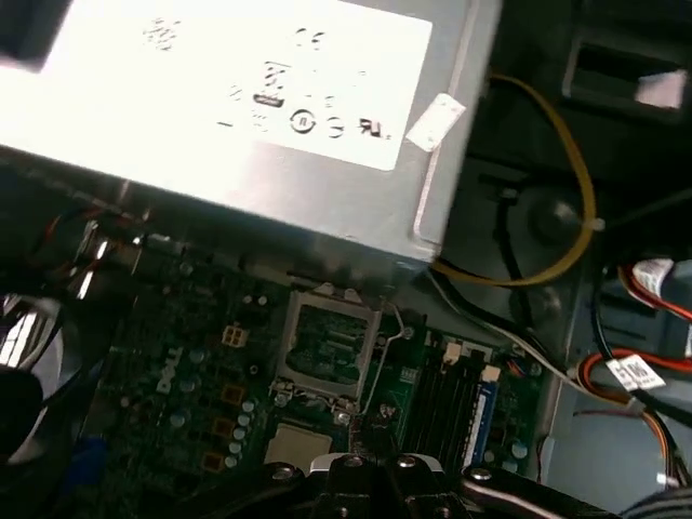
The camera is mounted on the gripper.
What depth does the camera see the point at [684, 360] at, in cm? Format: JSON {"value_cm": 17.2}
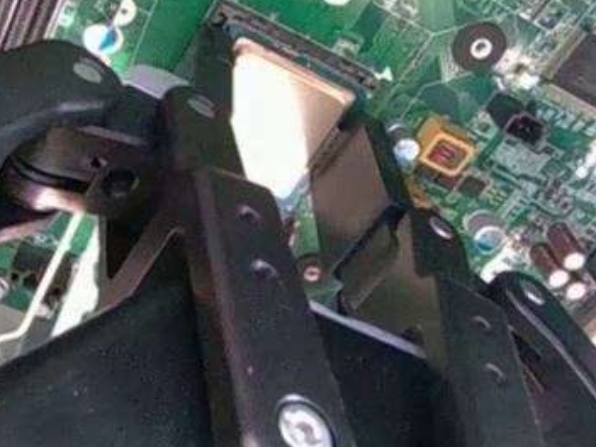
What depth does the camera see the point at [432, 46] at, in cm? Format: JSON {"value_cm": 15.3}
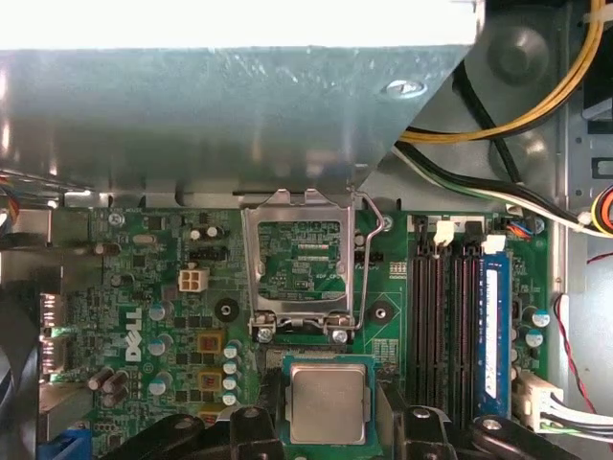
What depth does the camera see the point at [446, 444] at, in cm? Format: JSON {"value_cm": 9.4}
